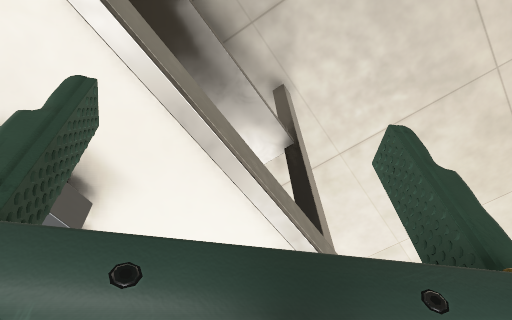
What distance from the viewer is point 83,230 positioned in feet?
0.208

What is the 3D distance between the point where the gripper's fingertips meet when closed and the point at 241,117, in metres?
0.816

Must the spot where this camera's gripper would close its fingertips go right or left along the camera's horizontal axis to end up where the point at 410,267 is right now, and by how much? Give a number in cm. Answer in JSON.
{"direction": "right", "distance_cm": 3.2}

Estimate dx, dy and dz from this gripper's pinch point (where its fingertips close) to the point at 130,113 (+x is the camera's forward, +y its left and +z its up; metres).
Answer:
(0.261, 0.130, 0.036)

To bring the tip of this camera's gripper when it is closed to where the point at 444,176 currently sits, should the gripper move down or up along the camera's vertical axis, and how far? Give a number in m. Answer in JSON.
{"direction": "down", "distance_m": 0.019}

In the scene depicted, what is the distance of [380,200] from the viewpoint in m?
1.631

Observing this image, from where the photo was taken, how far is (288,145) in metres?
1.015

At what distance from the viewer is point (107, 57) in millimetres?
378

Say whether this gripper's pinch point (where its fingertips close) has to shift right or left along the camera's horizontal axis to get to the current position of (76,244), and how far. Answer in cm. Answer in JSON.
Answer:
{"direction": "left", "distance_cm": 2.4}

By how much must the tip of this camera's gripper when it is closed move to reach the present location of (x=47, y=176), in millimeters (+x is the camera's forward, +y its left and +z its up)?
(-48, 52, -18)

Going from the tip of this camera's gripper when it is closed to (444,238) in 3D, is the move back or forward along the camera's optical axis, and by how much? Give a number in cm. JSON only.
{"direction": "back", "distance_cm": 4.0}

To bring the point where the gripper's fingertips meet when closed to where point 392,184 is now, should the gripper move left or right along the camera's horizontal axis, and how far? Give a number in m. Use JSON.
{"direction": "right", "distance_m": 0.054}

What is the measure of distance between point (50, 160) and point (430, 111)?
1.479m

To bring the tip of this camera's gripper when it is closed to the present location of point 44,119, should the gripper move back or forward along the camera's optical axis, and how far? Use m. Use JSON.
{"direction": "back", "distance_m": 0.043}

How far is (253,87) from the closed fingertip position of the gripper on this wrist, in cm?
78.3

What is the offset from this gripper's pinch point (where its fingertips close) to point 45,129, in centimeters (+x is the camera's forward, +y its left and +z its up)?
(-4.5, 5.4, -0.6)

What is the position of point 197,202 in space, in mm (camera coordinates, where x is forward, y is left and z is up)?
(487, 73, -53)

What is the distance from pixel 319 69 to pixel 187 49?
1.859 ft

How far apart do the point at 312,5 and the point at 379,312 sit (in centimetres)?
122.8

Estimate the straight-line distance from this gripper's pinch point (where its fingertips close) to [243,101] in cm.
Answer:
79.7
